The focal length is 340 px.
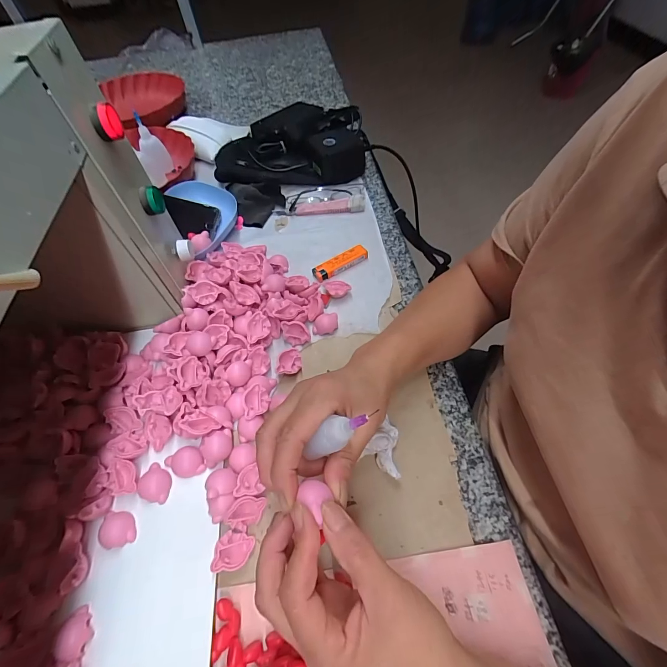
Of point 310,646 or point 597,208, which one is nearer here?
point 310,646

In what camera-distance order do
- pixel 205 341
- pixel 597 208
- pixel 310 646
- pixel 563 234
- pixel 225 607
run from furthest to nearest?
pixel 205 341, pixel 225 607, pixel 563 234, pixel 597 208, pixel 310 646

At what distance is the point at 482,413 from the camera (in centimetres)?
39.2

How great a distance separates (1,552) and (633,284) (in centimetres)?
53.3

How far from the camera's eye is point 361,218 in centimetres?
54.2

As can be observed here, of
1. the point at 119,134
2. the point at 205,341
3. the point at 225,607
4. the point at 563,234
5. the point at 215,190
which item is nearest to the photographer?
the point at 563,234

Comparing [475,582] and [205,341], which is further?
[205,341]

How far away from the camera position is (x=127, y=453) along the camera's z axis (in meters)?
0.327

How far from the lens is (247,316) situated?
0.417 meters

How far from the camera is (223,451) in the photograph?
336 millimetres

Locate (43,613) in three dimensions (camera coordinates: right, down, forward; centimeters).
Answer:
(-22.6, 21.9, 26.8)

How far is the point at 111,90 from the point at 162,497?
98.4 cm

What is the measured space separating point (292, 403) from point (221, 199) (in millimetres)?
417

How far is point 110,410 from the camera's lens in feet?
1.140

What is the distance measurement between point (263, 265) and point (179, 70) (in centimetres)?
96.9

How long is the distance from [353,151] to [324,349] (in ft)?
1.161

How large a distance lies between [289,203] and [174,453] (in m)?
0.413

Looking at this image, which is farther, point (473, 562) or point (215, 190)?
point (215, 190)

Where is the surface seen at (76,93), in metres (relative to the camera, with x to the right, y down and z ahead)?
(-0.209, -0.195, 0.279)

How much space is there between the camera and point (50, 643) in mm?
260

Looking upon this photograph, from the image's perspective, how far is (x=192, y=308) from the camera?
16.10 inches

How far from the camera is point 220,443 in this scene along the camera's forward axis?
335mm

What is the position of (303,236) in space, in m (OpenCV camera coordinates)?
(-0.046, -0.149, 0.526)
